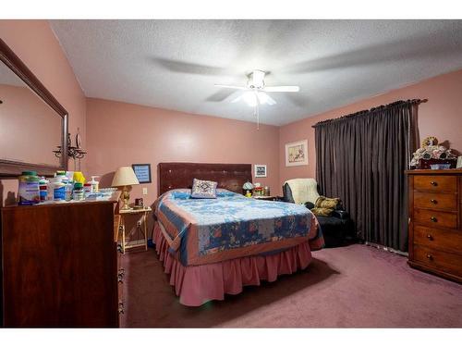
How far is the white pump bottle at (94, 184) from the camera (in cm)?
193.1
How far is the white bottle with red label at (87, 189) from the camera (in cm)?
183.1
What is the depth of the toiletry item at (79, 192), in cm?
127.8
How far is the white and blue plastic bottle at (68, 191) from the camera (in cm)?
137.5
